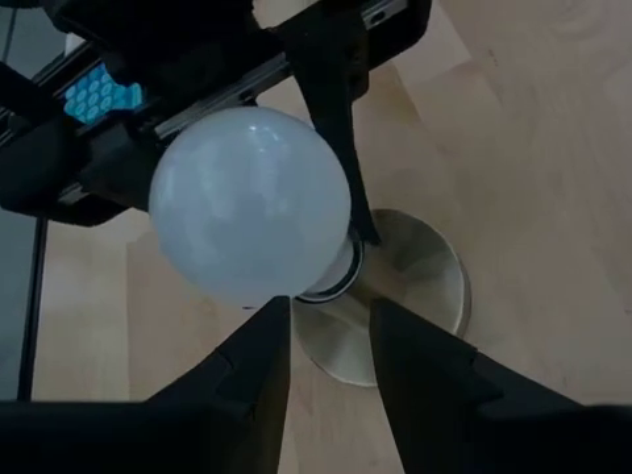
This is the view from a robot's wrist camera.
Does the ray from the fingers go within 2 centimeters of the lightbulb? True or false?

False

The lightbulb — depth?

About 11.0 centimeters

